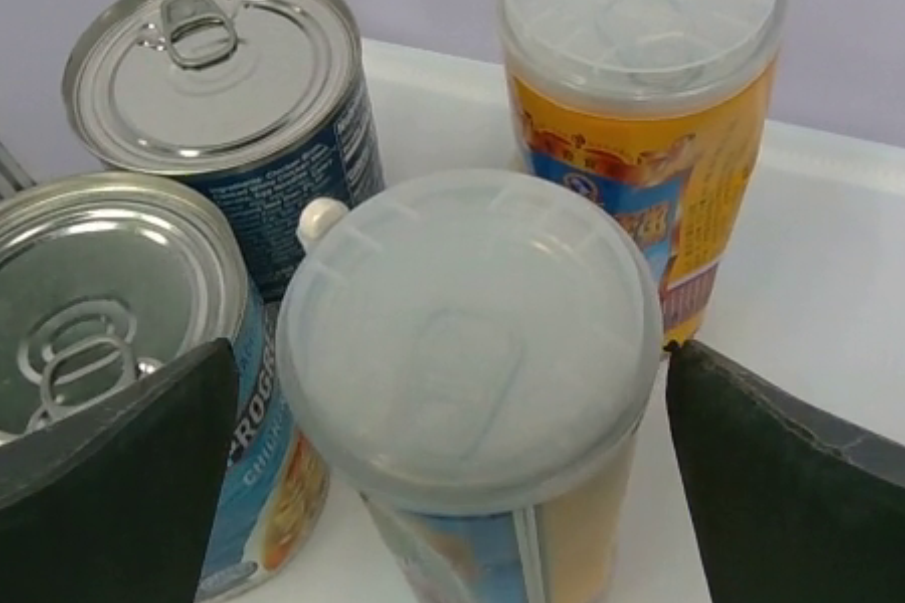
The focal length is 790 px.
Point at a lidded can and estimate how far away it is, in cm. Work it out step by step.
Position in the image: (469, 374)
Edge pixels: (279, 365), (634, 445)
Size in pixels = sqrt((634 - 279)^2 + (445 - 365)^2) = 364 px
Physical size ≈ 6.3 cm
Distance from the camera = focal length * physical size / size in pixels = 790 * 6.3 / 364 = 13.7 cm
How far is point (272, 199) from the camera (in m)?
0.22
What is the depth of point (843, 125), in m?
0.35
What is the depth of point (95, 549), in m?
0.09
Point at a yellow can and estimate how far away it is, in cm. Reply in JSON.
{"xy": [640, 93], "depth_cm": 16.6}
